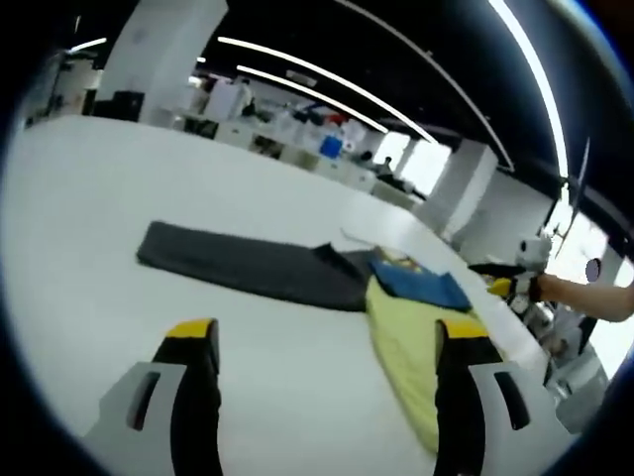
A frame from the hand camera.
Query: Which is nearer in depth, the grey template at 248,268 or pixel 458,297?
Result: the grey template at 248,268
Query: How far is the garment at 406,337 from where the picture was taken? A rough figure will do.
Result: 10 inches
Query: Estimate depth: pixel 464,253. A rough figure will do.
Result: 161 inches
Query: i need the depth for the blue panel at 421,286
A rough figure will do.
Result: 16 inches
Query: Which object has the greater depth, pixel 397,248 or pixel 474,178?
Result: pixel 474,178
